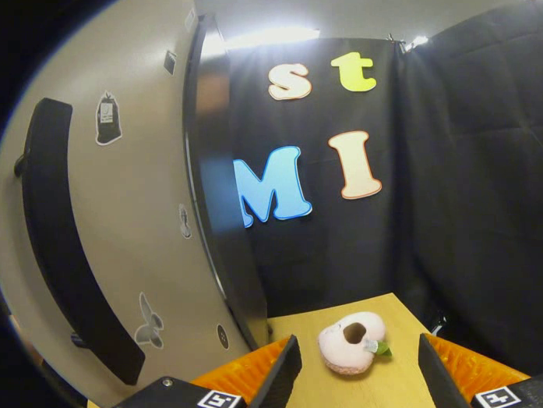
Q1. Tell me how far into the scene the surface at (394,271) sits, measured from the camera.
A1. 858 mm

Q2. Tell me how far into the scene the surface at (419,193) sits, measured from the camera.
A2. 811 mm

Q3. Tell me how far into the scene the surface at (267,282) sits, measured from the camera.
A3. 873 mm

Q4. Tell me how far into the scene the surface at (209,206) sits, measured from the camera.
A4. 405 mm

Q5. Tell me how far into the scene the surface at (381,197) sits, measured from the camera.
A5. 865 mm

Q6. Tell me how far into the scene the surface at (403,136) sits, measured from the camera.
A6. 885 mm

